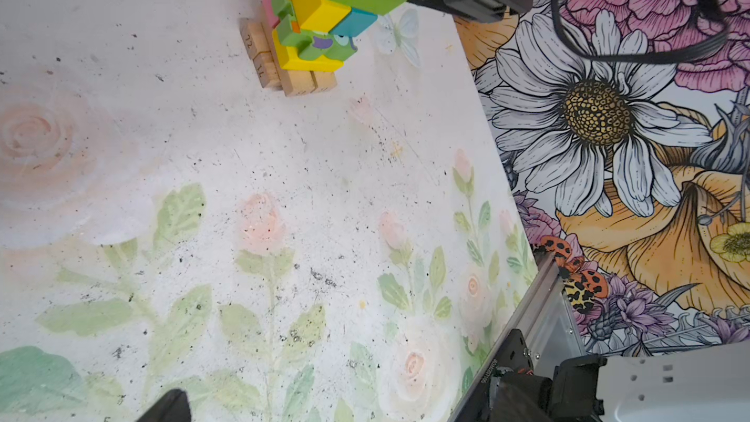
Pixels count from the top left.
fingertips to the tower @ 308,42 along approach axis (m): 0.248
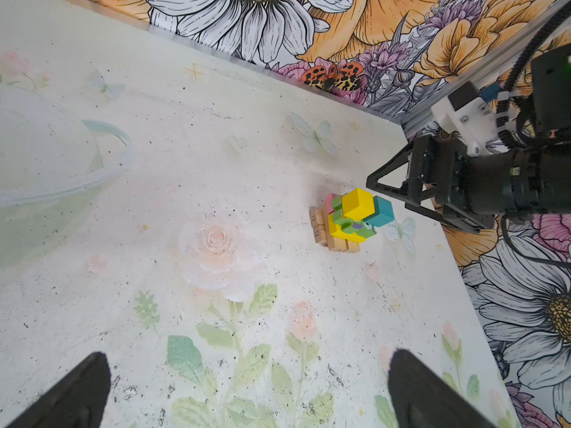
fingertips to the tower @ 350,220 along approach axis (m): 0.295
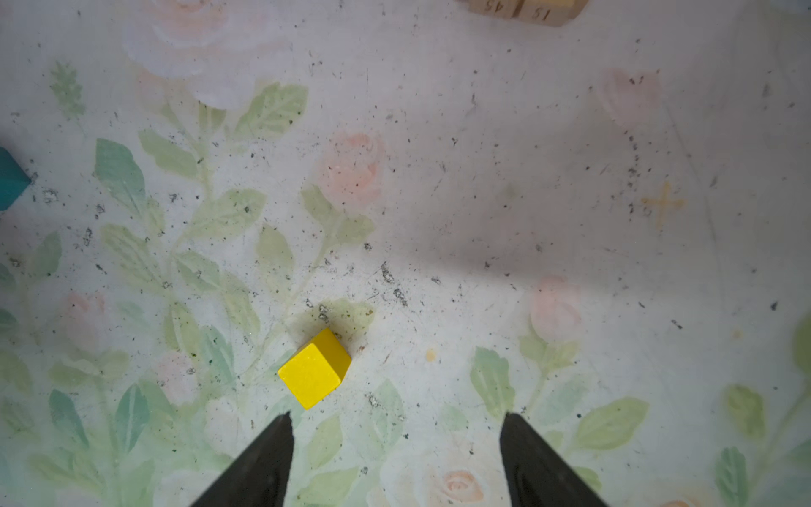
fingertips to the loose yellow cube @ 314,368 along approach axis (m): 0.067
